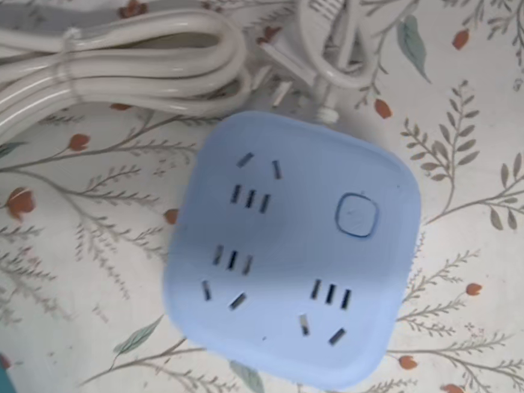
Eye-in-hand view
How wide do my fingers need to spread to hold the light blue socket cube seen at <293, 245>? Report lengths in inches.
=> 3.9 inches
